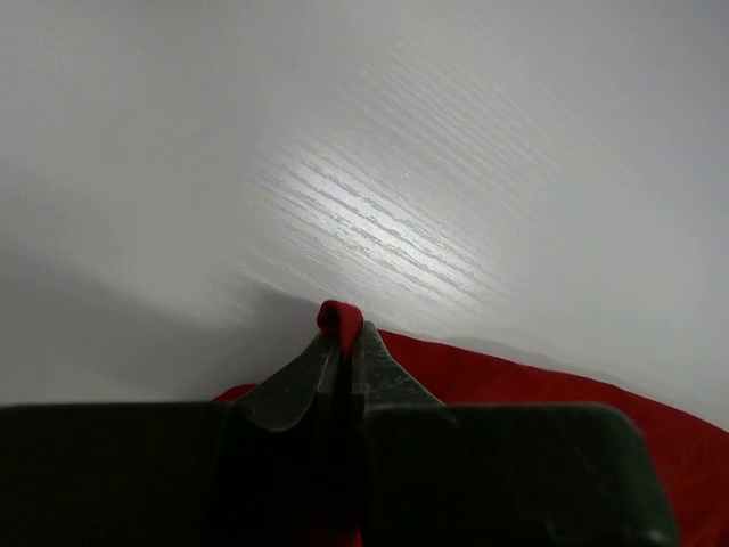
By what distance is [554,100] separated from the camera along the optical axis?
0.628 ft

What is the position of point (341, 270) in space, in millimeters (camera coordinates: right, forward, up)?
(-10, 163, 3)

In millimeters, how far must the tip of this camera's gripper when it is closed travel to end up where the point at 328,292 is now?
19

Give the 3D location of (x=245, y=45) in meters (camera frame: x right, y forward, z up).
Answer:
(-0.040, 0.144, 0.076)

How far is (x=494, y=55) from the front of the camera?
0.585ft

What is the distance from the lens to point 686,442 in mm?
224

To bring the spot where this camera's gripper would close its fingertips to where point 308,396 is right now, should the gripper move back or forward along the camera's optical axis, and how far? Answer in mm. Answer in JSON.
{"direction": "back", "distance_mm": 67}

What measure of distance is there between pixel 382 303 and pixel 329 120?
0.07m

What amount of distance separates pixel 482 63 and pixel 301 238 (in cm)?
10.2

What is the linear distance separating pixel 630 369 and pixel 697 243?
0.258ft

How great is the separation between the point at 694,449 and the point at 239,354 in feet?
0.76

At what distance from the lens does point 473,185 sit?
181 mm

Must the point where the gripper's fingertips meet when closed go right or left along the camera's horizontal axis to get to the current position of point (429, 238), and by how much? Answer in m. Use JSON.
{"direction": "right", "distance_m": 0.030}

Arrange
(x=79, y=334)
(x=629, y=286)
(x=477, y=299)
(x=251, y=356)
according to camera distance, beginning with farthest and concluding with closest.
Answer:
(x=629, y=286) > (x=477, y=299) > (x=251, y=356) > (x=79, y=334)

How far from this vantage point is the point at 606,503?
0.03 m

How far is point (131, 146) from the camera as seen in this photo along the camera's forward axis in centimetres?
13.5

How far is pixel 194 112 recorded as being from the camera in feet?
0.46

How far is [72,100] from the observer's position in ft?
0.42

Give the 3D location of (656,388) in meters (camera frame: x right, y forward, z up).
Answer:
(0.154, 0.236, -0.058)

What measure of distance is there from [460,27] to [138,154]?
0.416 ft

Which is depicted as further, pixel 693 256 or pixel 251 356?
pixel 693 256

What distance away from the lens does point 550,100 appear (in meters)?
0.19

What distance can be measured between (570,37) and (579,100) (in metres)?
0.03

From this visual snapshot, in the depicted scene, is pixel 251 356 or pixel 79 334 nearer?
pixel 79 334

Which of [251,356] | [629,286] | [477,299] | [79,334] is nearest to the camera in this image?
[79,334]

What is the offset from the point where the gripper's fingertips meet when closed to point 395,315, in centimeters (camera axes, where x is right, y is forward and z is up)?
(1.7, 2.4, 0.3)

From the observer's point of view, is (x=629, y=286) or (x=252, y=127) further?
(x=629, y=286)
